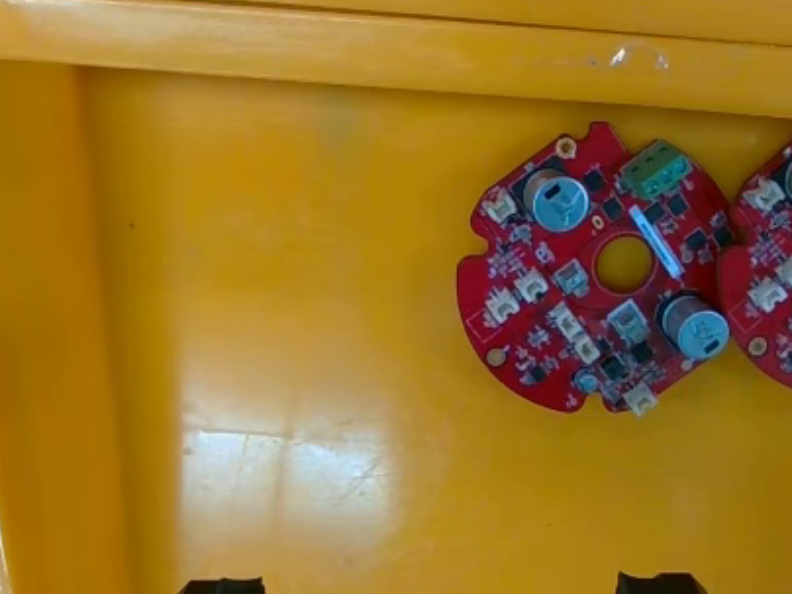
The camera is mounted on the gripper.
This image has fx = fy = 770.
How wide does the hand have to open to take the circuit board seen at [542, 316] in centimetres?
8 cm

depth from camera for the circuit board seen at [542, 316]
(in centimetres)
24 cm

